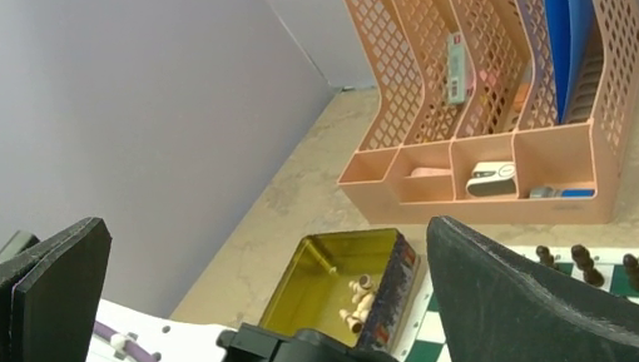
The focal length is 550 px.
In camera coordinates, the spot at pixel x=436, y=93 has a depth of 835 millimeters.
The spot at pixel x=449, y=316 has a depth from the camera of 136 millimeters.
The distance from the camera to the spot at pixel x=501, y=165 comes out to 667 millimeters.
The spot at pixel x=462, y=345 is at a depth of 125 millimeters.
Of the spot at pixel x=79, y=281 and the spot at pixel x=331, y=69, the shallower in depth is the spot at pixel x=79, y=281.
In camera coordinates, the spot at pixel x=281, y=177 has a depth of 1083 millimeters.
